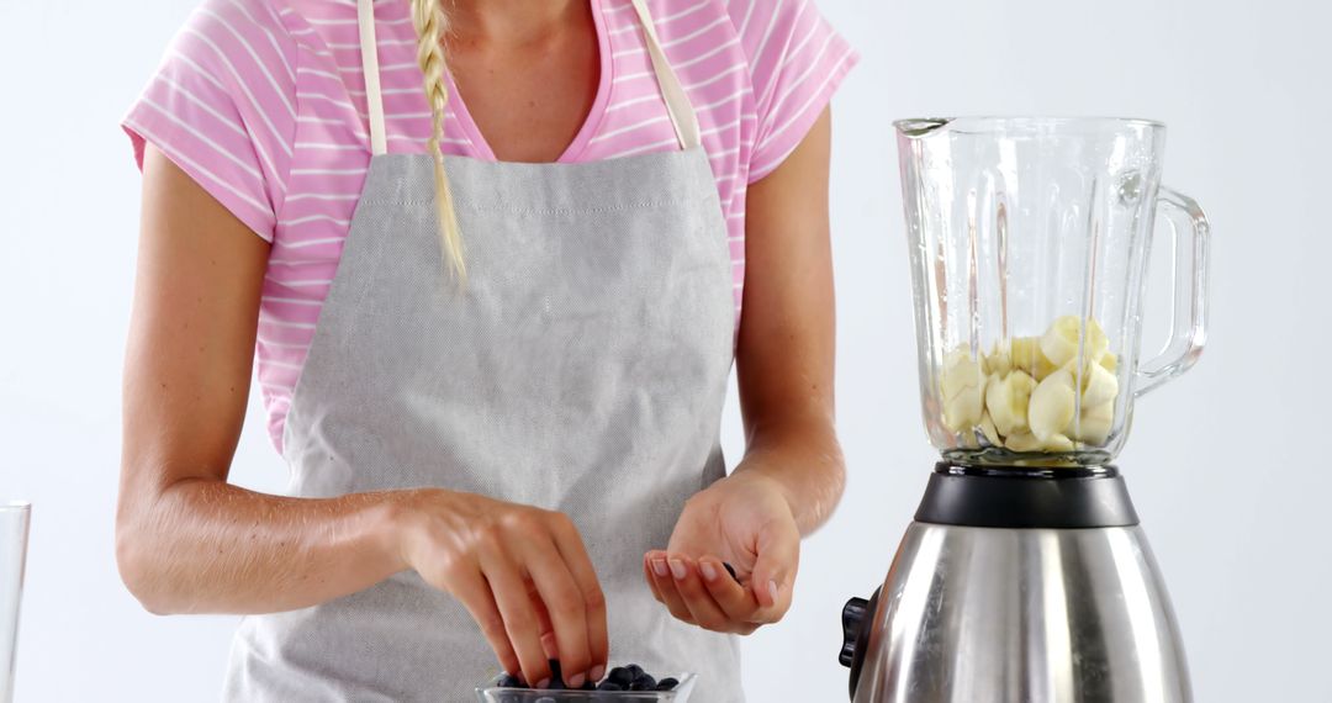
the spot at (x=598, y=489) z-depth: 1.8m.
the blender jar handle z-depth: 1.5m.
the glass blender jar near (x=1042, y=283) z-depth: 1.5m.
